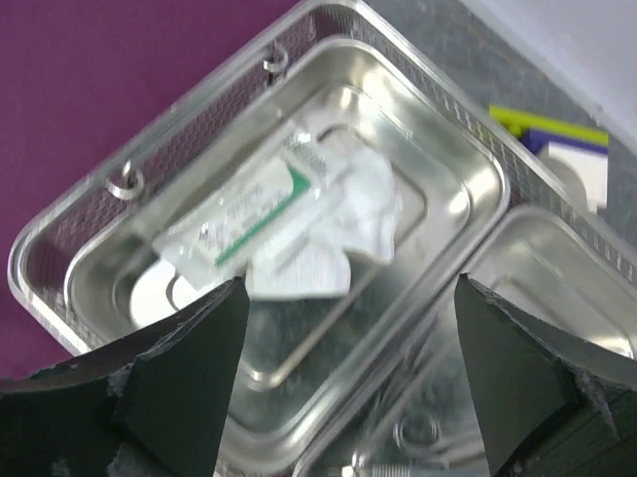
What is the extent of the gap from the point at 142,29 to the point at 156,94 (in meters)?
0.053

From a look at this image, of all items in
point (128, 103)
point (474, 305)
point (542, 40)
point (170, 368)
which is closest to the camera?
point (170, 368)

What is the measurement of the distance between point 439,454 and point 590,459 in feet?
0.796

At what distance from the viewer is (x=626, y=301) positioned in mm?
278

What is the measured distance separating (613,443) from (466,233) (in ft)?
0.828

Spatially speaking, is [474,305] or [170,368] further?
[474,305]

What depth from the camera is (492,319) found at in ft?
0.353

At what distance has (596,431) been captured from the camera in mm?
61

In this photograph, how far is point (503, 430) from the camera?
0.099 meters

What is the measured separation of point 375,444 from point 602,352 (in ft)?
0.737

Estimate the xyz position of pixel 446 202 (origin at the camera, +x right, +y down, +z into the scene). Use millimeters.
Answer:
(93, -26, 316)

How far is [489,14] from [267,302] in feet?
0.993

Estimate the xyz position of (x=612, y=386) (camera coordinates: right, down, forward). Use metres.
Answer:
(0.042, 0.021, 0.060)

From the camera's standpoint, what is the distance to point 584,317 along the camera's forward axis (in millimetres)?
305

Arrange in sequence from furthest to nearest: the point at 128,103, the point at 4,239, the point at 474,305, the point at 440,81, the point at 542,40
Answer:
the point at 542,40, the point at 128,103, the point at 4,239, the point at 440,81, the point at 474,305

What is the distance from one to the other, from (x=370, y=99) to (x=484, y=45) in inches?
4.71

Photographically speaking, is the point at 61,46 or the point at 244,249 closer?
the point at 244,249

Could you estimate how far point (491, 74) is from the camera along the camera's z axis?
35.3 centimetres

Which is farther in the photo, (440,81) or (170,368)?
(440,81)

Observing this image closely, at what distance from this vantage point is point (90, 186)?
0.234m

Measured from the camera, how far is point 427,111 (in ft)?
0.959

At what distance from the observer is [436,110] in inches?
11.24

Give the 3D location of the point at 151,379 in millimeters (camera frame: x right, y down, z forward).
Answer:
(-30, 26, 83)
